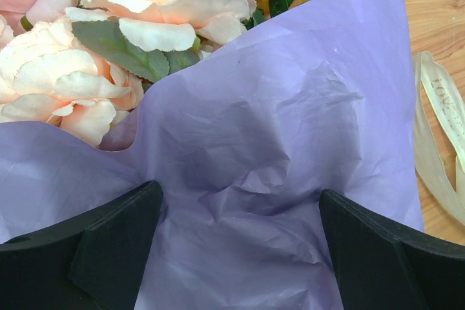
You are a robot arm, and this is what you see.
If the peach bloom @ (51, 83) were pushed directly toward the centre of the photo, which way would it move in the image, right or left? right
If the bouquet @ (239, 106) tows the peach bloom behind it, which way is the pair heading in the image, left or right? right
